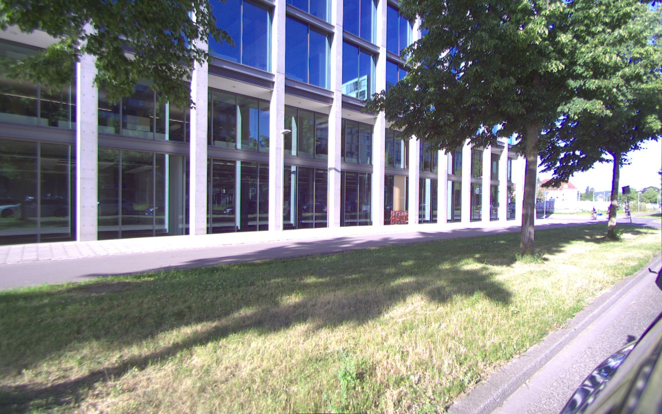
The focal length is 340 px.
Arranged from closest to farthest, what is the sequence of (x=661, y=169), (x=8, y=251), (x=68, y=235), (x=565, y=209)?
(x=8, y=251), (x=68, y=235), (x=661, y=169), (x=565, y=209)

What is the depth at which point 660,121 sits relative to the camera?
511 inches

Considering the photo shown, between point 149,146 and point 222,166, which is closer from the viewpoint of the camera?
point 149,146

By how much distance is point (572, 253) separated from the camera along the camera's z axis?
9774mm

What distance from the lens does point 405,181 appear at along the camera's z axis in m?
28.6

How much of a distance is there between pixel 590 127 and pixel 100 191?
1965 cm

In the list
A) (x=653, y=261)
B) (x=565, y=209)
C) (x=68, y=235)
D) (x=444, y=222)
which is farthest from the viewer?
(x=565, y=209)

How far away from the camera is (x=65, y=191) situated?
499 inches

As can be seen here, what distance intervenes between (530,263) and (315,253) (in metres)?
5.49

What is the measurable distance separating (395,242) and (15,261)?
35.4ft

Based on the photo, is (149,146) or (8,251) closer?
(8,251)

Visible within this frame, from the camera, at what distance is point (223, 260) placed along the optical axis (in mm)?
8483

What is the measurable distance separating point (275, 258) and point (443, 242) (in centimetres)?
693

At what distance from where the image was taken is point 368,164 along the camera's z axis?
23163 mm

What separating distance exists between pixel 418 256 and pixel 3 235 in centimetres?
1510

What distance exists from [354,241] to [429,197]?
20434mm

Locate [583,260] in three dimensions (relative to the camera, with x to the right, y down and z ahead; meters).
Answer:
(6.34, 1.36, 8.43)

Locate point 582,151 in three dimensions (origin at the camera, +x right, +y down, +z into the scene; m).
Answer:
(11.93, -2.29, 15.96)

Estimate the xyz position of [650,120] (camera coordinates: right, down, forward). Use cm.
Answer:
(1234, -303, 1306)

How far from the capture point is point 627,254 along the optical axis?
9.47m

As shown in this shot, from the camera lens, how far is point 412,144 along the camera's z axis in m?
23.6

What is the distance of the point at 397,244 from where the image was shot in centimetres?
1228

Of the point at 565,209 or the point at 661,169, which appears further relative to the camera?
the point at 565,209
